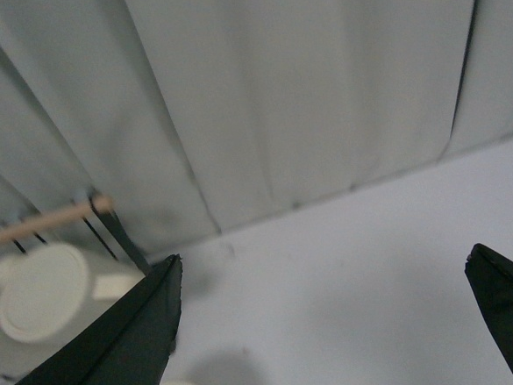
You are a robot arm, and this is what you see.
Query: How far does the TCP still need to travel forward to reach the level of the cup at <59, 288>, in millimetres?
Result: 120 millimetres
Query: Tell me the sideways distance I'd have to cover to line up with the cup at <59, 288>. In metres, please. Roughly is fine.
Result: Left 0.19 metres
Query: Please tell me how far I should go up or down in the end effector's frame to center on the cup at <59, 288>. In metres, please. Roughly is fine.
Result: Down 0.15 metres
